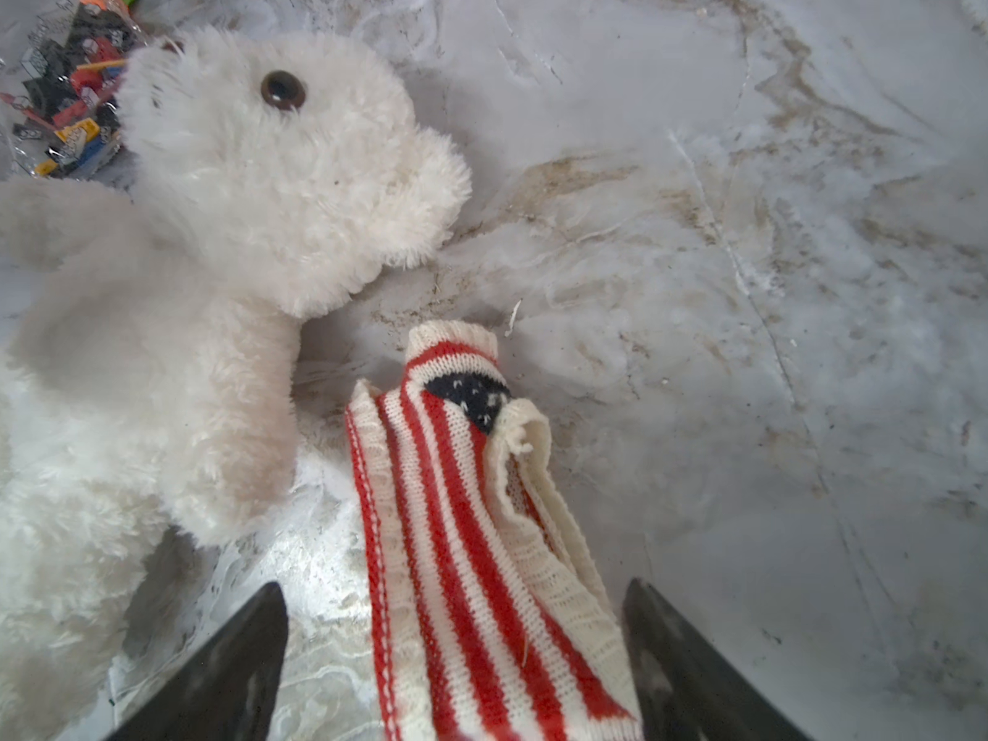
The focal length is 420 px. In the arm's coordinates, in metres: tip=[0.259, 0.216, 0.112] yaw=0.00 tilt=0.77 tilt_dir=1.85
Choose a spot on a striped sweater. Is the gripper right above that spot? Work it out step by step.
Striped sweater: pixel (499, 652)
Spot straight below the gripper: (491, 564)
Gap right in the picture ≈ 0.003 m
Gap up in the picture ≈ -0.024 m
Picture right, in the arm's axes = (cos(yaw), sin(yaw)) = (cos(0.00), sin(0.00)) = (1.000, 0.000)
Picture up, in the arm's axes = (-sin(yaw), cos(yaw)) = (0.000, 1.000)
Move = gap right × picture right + gap up × picture up = 0.003 × (1.000, 0.000) + (-0.024) × (0.000, 1.000) = (0.003, -0.024) m
Target = tip + move = (0.259, 0.216) + (0.003, -0.024) = (0.262, 0.192) m
Length of the move = √(0.003² + (-0.024)²) = 0.024 m
Lined up (within 0.02 m)? 0.024 ≥ 0.02, so no
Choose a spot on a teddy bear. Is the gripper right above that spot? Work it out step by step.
Teddy bear: pixel (113, 430)
Spot straight below the gripper: (491, 564)
Gap right in the picture ≈ -0.142 m
Gap up in the picture ≈ 0.044 m
Picture right, in the arm's axes = (cos(yaw), sin(yaw)) = (cos(0.00), sin(0.00)) = (1.000, 0.000)
Picture up, in the arm's axes = (-sin(yaw), cos(yaw)) = (0.000, 1.000)
Move = gap right × picture right + gap up × picture up = -0.142 × (1.000, 0.000) + 0.044 × (0.000, 1.000) = (-0.142, 0.044) m
Target = tip + move = (0.259, 0.216) + (-0.142, 0.044) = (0.117, 0.260) m
Length of the move = √((-0.142)² + 0.044²) = 0.149 m
Lined up (within 0.02 m)? 0.149 ≥ 0.02, so no
